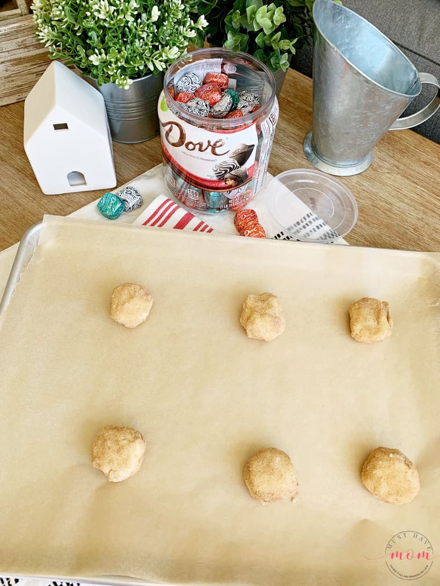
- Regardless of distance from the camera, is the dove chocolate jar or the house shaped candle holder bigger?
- The dove chocolate jar is physically larger.
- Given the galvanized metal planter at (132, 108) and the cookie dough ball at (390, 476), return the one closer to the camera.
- The cookie dough ball is closer.
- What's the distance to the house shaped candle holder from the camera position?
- The depth is 25.1 inches.
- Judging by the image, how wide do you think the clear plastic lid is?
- Looks like 4.3 inches.
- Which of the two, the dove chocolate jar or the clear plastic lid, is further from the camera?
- The clear plastic lid, it's more distant.
